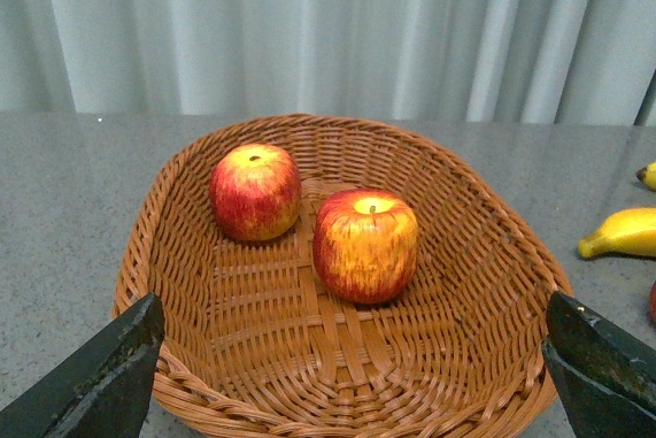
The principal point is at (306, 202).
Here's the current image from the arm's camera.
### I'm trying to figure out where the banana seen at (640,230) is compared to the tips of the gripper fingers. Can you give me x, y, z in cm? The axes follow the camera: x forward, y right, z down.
26.1, 25.8, 0.1

